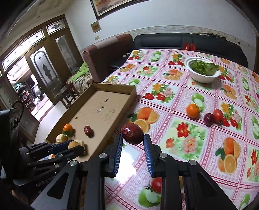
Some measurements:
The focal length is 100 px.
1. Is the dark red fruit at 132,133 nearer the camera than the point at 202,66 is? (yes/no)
yes
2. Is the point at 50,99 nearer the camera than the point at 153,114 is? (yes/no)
no
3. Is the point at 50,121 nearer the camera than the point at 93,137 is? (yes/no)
no
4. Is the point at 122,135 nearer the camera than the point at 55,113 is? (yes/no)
yes
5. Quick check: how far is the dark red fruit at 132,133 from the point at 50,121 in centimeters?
262.1
